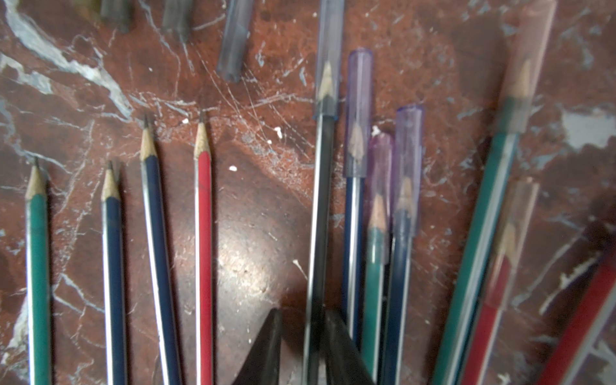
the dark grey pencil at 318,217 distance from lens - 9cm.
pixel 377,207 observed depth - 9cm.
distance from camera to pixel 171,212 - 10cm.
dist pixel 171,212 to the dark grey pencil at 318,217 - 7cm.
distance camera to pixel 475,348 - 9cm.
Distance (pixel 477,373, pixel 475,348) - 1cm.
